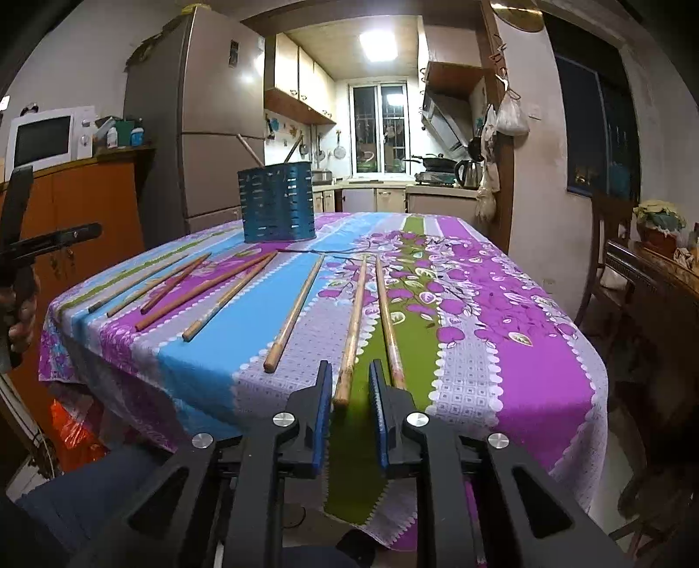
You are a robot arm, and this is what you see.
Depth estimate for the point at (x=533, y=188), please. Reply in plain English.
That's 43 in.
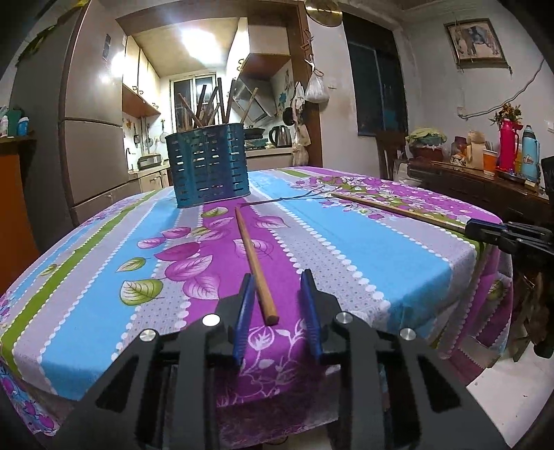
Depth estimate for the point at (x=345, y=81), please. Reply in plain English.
That's 52 in.
